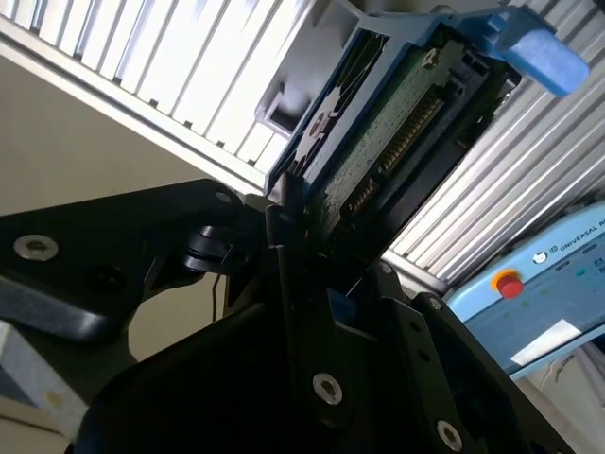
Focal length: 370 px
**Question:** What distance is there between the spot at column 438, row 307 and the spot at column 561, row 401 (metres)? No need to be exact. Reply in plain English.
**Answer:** The direct distance between the spot at column 438, row 307 and the spot at column 561, row 401 works out to 0.94m.

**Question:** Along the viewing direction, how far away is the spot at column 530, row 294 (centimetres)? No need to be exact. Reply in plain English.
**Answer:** The range from the camera to the spot at column 530, row 294 is 50cm.

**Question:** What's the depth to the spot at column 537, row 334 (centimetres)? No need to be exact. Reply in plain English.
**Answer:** The distance between the lens and the spot at column 537, row 334 is 54cm.

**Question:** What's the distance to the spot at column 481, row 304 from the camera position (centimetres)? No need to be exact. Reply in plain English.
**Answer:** In camera coordinates, the spot at column 481, row 304 has a depth of 50cm.

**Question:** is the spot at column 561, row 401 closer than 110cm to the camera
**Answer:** Yes.

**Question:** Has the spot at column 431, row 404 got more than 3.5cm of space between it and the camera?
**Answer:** Yes.

